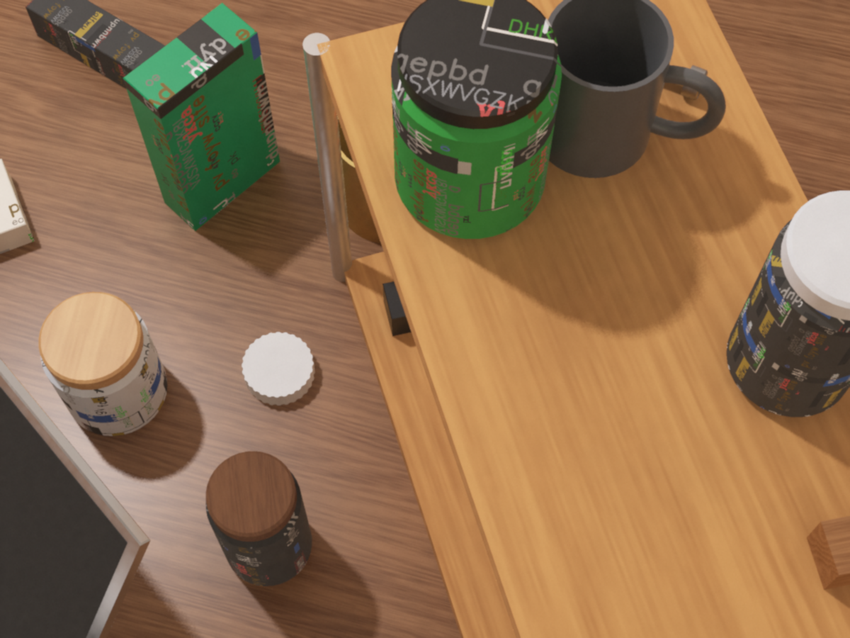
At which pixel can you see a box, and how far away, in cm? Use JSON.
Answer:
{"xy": [205, 115], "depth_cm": 101.3}

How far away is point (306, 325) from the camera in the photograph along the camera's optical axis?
3.551ft

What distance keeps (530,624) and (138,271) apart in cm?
55.0

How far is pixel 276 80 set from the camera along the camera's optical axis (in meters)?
1.186

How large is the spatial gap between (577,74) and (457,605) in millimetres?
392

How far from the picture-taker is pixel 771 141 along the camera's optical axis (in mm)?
801

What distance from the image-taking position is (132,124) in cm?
116.6

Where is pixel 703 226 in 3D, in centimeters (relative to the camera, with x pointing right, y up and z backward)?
(16.0, 5.3, -77.5)

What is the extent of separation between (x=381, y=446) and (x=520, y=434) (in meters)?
0.331

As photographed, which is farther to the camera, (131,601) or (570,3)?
(131,601)

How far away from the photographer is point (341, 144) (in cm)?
107.7

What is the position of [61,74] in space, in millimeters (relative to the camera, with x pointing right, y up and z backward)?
(-320, 216, -1189)

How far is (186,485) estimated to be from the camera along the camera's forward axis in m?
1.023

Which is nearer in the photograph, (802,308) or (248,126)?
(802,308)

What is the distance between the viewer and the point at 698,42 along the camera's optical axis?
2.730 feet

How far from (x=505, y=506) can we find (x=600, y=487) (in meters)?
0.051

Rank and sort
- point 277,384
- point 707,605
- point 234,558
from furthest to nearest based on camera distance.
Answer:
point 277,384 → point 234,558 → point 707,605

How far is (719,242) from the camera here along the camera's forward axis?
771 mm

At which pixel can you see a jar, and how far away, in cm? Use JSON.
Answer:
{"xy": [258, 518], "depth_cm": 88.4}
